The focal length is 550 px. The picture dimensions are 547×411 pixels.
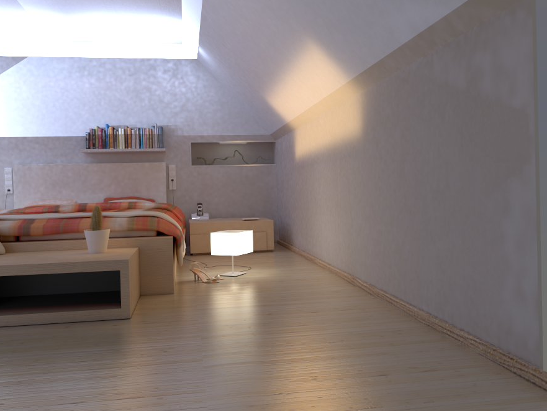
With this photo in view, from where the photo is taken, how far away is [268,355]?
215cm

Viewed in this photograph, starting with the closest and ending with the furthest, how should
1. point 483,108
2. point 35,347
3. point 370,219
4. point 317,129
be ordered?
point 483,108
point 35,347
point 370,219
point 317,129

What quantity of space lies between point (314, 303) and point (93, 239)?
1.30m

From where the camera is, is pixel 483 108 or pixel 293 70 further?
pixel 293 70

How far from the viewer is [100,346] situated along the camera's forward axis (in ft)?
7.72

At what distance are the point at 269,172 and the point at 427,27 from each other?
4403 millimetres

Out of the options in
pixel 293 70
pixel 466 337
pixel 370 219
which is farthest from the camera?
pixel 293 70

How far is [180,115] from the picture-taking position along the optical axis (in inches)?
255

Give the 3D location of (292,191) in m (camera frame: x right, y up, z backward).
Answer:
(0.20, 0.14, -5.69)

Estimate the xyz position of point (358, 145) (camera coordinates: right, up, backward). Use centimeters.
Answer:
(54, 38, -351)

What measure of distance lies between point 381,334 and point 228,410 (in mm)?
985

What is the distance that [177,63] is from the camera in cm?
644

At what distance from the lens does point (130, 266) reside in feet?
9.61

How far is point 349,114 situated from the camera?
3.68m

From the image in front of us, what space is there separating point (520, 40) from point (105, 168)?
17.1 feet

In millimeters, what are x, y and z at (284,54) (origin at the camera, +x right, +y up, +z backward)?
(77, 1097, -3984)

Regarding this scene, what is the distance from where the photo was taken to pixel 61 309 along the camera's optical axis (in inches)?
112

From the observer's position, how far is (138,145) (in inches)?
244

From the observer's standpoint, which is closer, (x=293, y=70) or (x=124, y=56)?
(x=293, y=70)

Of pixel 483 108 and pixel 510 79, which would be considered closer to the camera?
pixel 510 79

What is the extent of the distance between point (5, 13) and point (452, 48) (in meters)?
4.60

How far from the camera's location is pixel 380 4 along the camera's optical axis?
2.46 m

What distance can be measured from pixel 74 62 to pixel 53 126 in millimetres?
763
